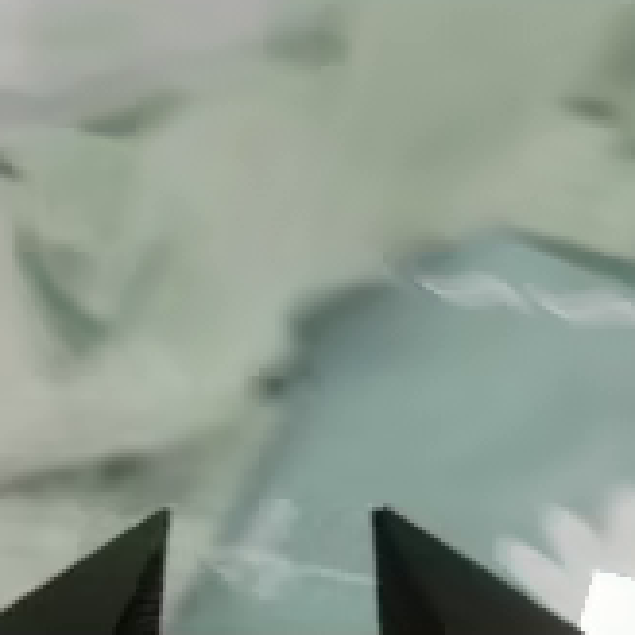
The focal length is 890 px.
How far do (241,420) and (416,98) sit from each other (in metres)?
0.122

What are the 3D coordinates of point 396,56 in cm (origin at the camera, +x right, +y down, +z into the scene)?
(2.2, -7.2, 25.2)

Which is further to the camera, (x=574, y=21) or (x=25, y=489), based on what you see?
(x=25, y=489)

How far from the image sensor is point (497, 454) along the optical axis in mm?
285

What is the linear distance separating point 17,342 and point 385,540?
0.634 ft

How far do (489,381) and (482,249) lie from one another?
4.2cm

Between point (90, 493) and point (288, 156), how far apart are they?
155mm

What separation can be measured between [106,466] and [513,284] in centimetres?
16.5

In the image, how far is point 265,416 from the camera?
303mm

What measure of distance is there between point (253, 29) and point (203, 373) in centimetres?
11.3

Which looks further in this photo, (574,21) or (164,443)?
(164,443)

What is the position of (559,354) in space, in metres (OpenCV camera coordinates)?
(0.072, 0.011, 0.268)

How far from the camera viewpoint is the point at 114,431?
32.3 centimetres

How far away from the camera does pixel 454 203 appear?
0.857ft

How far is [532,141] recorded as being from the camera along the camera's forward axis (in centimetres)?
25.0

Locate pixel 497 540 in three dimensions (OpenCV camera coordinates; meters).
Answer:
(0.060, 0.074, 0.296)

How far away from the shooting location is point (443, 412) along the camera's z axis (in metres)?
0.285

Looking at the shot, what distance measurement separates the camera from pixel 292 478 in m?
0.309

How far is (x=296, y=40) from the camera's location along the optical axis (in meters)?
0.258

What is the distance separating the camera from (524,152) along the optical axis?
25.1cm
